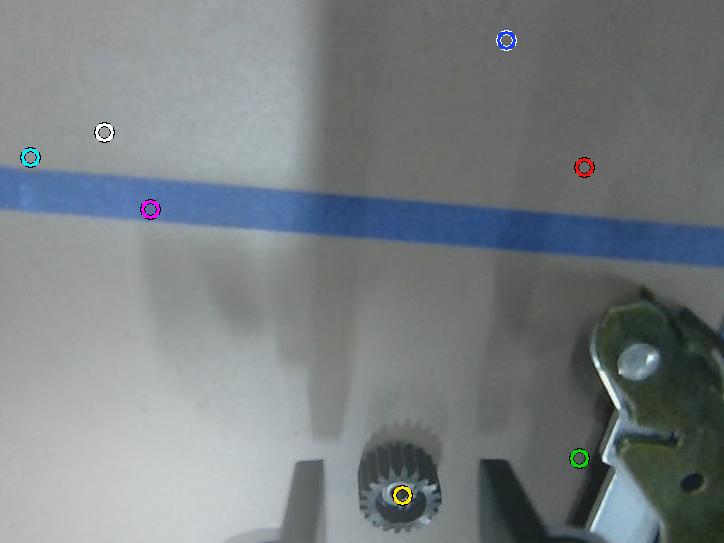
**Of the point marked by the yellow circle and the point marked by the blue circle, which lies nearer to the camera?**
The point marked by the blue circle.

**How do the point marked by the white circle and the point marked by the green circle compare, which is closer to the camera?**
The point marked by the white circle.

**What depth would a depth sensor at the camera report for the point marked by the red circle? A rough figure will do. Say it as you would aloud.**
One hundred forty-two millimetres.

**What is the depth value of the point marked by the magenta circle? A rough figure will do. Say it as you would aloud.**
One hundred forty-two millimetres.

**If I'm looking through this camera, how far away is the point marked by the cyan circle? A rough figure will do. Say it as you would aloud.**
One hundred thirty-six millimetres.

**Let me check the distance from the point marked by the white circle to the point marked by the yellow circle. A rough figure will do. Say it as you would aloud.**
One hundred sixteen millimetres.

